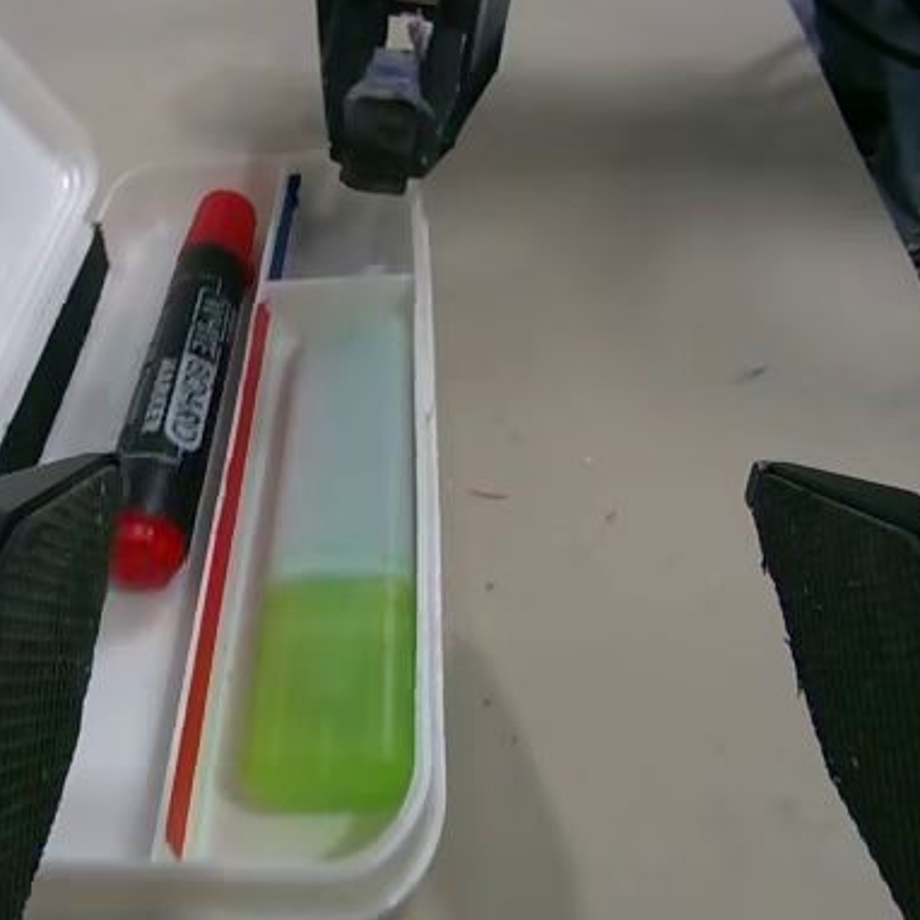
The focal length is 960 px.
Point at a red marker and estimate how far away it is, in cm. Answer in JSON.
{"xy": [177, 400], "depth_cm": 19.4}
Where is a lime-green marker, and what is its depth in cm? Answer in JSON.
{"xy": [333, 697], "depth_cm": 14.7}
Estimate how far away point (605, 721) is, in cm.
14.9
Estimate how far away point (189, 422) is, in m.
0.191
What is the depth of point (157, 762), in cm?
15.4
